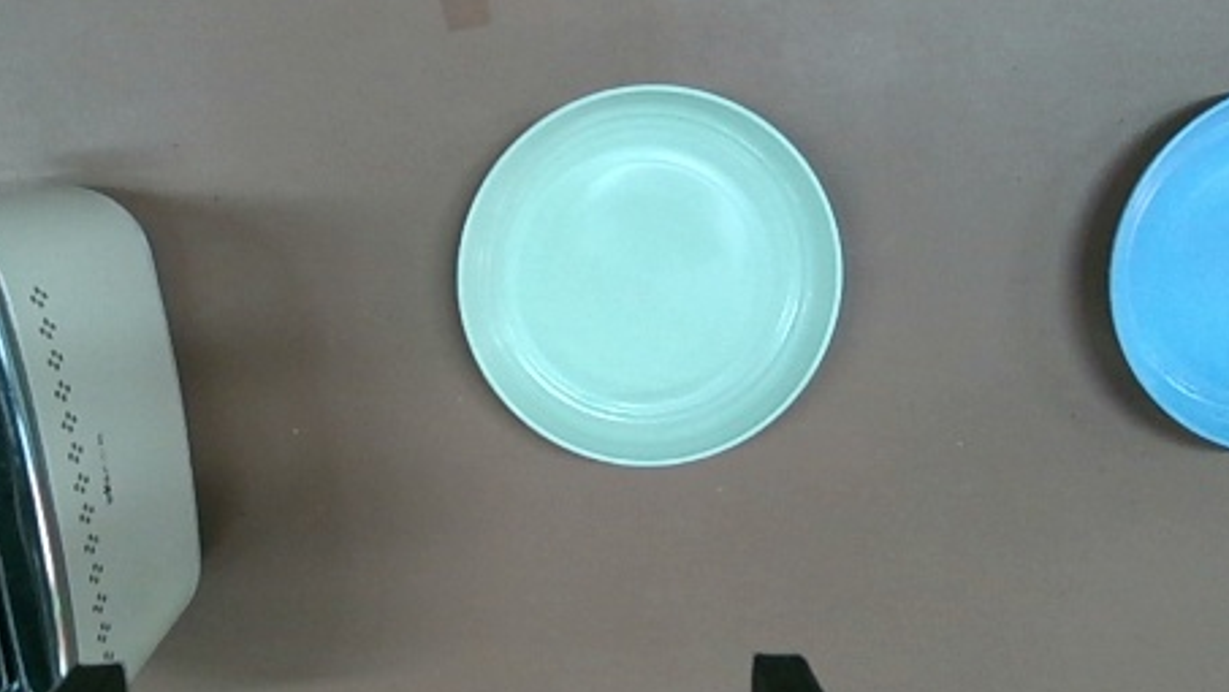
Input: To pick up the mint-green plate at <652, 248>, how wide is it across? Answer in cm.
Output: 20.0 cm.
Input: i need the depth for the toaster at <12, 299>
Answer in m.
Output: 0.404 m.
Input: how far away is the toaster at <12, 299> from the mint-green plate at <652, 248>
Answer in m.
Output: 0.309 m.
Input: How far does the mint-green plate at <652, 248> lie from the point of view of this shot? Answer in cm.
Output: 55.8 cm.
